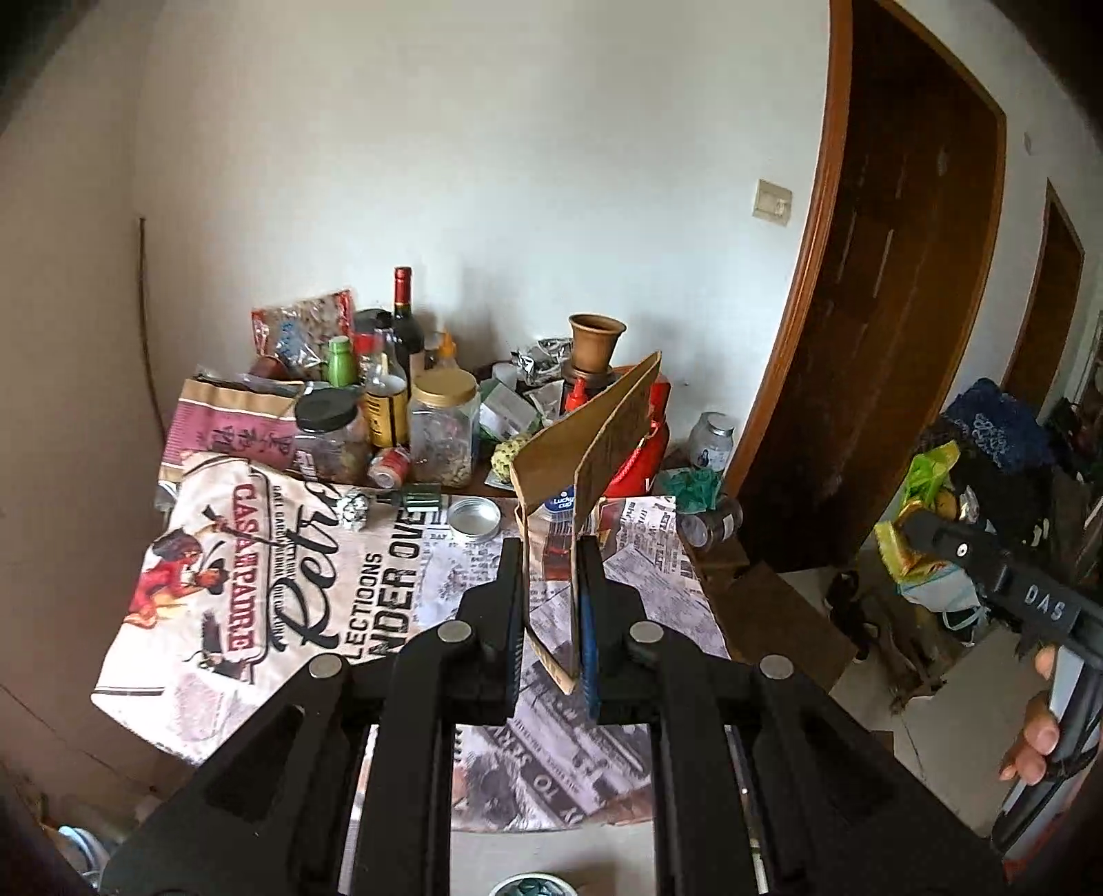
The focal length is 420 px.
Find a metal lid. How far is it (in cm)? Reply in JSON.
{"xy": [472, 517], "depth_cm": 55.8}
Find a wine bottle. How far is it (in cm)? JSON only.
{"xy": [408, 324], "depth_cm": 60.4}
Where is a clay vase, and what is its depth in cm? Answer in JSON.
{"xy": [595, 342], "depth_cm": 58.2}
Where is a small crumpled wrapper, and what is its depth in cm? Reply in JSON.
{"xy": [355, 508], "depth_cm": 49.0}
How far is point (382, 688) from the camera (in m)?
0.065
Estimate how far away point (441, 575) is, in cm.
47.5
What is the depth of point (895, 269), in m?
1.055
